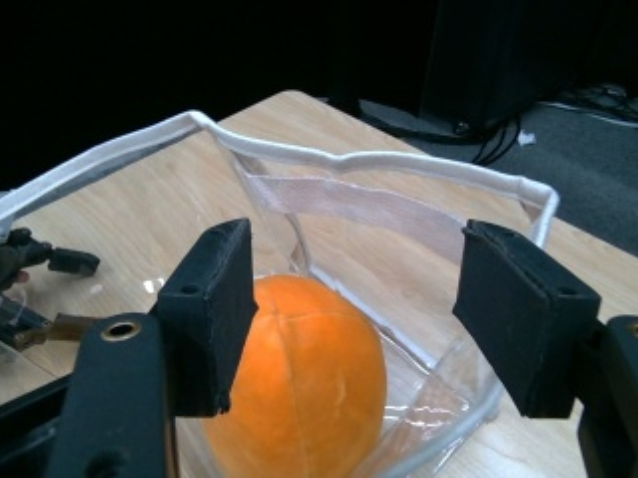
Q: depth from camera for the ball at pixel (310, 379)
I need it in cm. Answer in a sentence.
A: In this image, the depth of the ball at pixel (310, 379) is roughly 20.8 cm.
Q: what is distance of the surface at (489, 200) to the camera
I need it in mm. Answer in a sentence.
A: The depth of the surface at (489, 200) is 465 mm.
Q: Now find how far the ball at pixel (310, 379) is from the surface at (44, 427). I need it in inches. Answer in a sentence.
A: The distance of the surface at (44, 427) from the ball at pixel (310, 379) is about 6.0 in.
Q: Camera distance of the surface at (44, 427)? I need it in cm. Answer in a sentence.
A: The surface at (44, 427) is at a depth of 6.5 cm.
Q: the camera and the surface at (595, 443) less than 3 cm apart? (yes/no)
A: no
